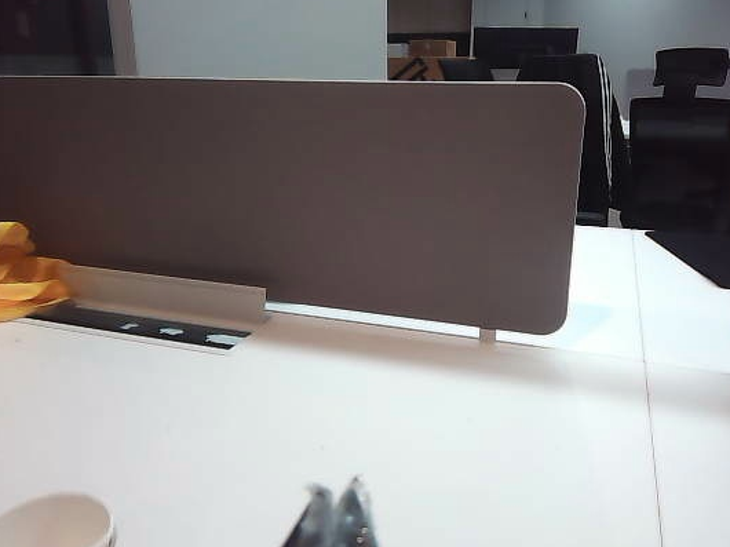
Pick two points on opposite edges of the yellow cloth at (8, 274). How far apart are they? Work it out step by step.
Real span ≈ 14.4 cm
Edges: (8, 222), (8, 318)
Apparent span = 318 − 222 = 96 px
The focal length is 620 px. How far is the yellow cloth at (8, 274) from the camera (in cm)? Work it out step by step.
Distance = focal length × real span / apparent span = 620 × 14.4 / 96 = 93.0 cm
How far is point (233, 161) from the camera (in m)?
0.89
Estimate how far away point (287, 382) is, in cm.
74.3
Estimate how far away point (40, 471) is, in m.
0.58
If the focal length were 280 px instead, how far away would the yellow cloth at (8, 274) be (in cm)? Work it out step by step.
Distance = focal length × real span / apparent span = 280 × 14.4 / 96 = 42.0 cm
